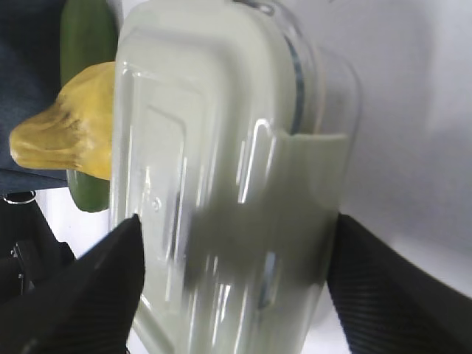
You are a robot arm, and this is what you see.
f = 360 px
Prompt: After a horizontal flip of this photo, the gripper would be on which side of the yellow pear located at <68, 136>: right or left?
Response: left

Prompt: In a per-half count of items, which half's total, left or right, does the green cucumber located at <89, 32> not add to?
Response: right

